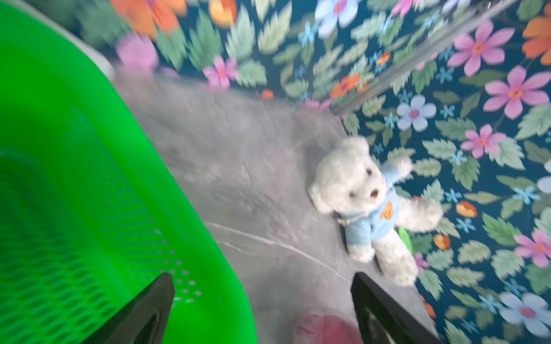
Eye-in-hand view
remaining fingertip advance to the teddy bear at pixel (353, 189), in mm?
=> 224 mm from the fingertips.
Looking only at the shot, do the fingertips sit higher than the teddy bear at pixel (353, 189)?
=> No.
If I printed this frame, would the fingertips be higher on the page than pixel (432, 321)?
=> Yes.
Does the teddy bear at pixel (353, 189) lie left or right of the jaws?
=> From what I can see, right.
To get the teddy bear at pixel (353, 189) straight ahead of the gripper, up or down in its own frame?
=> Go down.
